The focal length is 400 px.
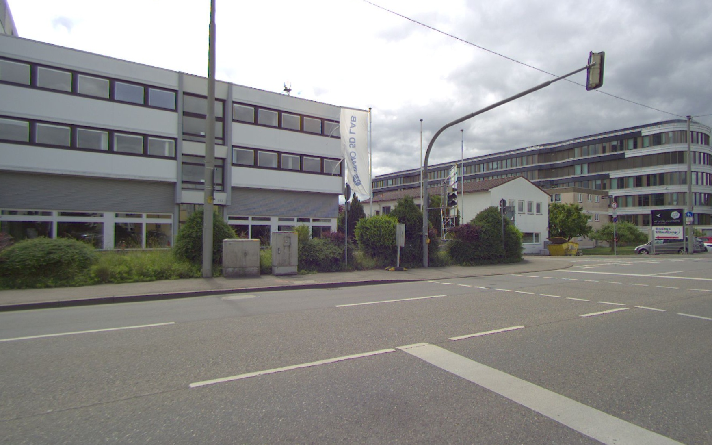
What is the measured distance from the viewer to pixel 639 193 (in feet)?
244

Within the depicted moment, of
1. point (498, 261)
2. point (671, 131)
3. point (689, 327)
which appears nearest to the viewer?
point (689, 327)

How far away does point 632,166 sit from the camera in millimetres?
75029

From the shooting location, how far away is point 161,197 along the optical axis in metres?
30.4

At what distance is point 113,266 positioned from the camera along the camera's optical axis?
11047 mm

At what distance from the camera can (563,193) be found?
62127mm

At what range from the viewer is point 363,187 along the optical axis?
19190 millimetres

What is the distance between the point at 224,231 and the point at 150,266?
99.4 inches

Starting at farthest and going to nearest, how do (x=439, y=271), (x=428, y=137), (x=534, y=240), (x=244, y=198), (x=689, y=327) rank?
1. (x=534, y=240)
2. (x=244, y=198)
3. (x=428, y=137)
4. (x=439, y=271)
5. (x=689, y=327)

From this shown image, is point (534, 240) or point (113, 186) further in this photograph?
point (534, 240)

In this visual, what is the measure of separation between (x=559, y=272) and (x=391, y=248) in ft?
20.8

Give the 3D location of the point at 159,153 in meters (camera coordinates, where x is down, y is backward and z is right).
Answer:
(-4.94, -29.70, -14.67)

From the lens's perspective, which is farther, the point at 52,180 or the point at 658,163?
the point at 658,163

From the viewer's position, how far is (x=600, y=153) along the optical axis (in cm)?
7951

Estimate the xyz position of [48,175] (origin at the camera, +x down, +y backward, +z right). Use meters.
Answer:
(-3.00, -26.49, -20.50)

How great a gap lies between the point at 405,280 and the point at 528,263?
8476mm

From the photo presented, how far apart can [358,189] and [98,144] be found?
1004 inches

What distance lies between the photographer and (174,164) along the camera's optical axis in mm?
30133

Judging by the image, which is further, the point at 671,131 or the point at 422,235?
the point at 671,131

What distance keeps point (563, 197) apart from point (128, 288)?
6496cm

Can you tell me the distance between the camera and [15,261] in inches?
399

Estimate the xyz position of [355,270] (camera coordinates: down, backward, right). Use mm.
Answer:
(1594, -13802, -27)

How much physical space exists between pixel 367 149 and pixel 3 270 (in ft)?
45.9
